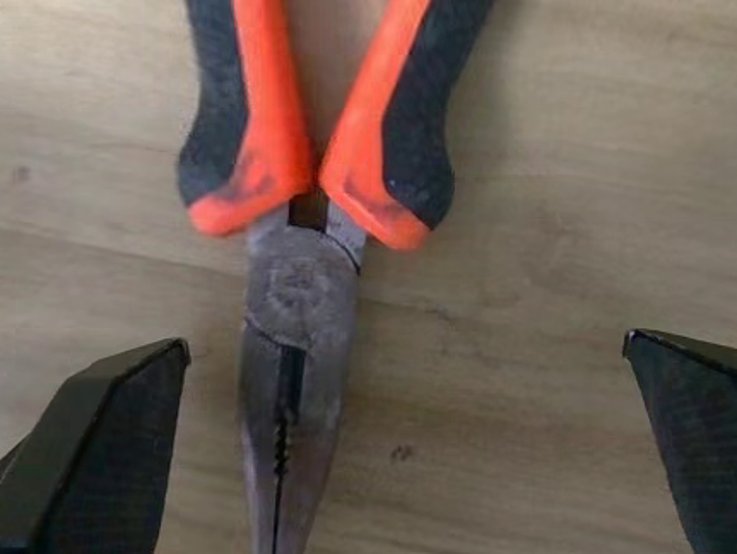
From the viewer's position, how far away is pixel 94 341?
0.360ft

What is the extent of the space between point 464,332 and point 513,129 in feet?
0.107

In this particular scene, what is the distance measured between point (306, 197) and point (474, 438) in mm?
48

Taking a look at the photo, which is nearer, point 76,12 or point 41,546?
point 41,546

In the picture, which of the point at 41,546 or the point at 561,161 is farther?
the point at 561,161

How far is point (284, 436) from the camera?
102mm

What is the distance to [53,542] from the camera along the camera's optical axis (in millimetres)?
60

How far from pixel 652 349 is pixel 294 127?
0.192 ft

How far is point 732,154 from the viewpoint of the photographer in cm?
10.4

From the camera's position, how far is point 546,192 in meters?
0.105

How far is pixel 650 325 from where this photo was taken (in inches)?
4.27

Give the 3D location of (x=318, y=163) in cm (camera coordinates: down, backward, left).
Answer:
(-1.7, -10.4, 0.8)

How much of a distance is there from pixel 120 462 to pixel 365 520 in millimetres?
52

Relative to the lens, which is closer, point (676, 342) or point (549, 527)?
point (676, 342)

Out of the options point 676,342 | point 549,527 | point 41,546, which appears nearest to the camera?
point 41,546

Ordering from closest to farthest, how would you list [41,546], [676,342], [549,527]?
[41,546]
[676,342]
[549,527]

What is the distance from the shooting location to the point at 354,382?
0.112 meters

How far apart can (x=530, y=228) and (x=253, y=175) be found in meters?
0.043

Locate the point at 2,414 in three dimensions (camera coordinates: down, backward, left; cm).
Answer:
(2.4, -11.2, 6.3)

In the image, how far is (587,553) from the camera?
0.374 ft

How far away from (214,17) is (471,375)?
6.7 cm

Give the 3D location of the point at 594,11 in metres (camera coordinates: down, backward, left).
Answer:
(-0.039, -0.101, -0.033)

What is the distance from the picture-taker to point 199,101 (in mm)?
96
